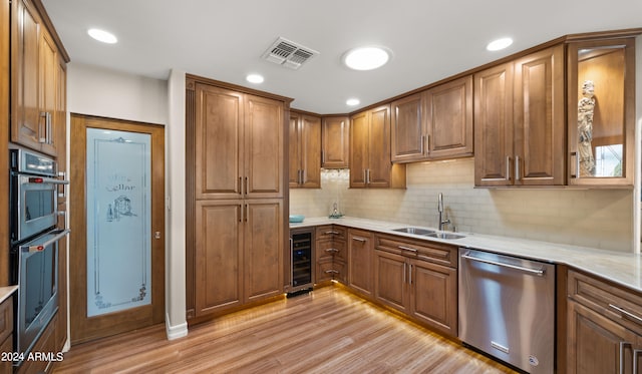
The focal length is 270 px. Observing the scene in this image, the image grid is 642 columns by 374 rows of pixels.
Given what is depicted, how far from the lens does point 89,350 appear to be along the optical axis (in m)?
2.30

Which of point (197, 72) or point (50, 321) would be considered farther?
point (197, 72)

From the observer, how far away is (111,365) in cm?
211

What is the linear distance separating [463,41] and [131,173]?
10.3ft

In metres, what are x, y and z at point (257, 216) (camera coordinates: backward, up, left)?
(-3.04, -0.33, 0.72)

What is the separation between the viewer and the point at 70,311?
2.38m

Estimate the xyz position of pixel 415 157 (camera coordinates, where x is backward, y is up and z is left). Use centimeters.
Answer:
(-306, 33, -108)

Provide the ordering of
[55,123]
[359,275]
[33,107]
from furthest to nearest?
[359,275] > [55,123] > [33,107]

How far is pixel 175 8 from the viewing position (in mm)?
1654

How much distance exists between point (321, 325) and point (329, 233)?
125 centimetres

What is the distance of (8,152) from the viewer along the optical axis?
1300 mm

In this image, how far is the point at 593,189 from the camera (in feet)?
6.67

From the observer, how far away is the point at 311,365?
2.12m

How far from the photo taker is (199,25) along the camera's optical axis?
1831 mm

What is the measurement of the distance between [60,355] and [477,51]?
410 centimetres

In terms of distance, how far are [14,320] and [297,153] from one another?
2979 mm

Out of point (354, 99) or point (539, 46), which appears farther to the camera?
point (354, 99)

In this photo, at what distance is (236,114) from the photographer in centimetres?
289

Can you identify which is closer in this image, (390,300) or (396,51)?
(396,51)

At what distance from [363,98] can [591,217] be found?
244 cm

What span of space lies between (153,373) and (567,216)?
11.5 feet

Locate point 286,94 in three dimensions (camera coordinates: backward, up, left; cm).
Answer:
(-318, 110, 41)

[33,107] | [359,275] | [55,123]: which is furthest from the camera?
[359,275]
